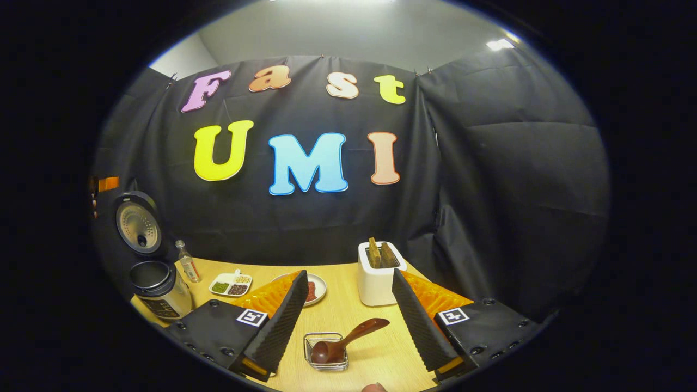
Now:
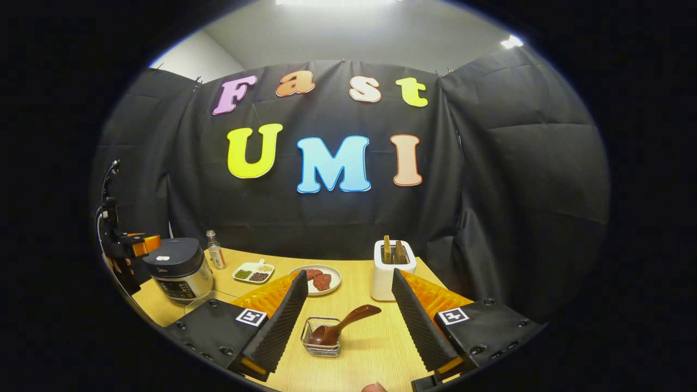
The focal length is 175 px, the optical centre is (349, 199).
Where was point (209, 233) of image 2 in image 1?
[178, 243]
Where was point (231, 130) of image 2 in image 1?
[199, 128]
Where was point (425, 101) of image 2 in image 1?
[402, 98]
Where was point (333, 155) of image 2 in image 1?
[307, 154]
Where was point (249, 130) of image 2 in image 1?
[218, 128]
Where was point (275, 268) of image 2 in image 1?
[253, 279]
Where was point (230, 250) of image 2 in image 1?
[203, 261]
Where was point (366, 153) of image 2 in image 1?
[343, 151]
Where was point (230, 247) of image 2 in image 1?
[202, 257]
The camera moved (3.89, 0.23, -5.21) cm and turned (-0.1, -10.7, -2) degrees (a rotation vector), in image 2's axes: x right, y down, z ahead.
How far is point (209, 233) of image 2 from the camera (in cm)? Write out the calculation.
In image 1: (178, 243)
Lens distortion: too large to triangulate
Depth by eye ~ 54.7 cm
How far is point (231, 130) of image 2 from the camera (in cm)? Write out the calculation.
In image 1: (199, 128)
Lens distortion: too large to triangulate
Depth by eye ~ 77.3 cm
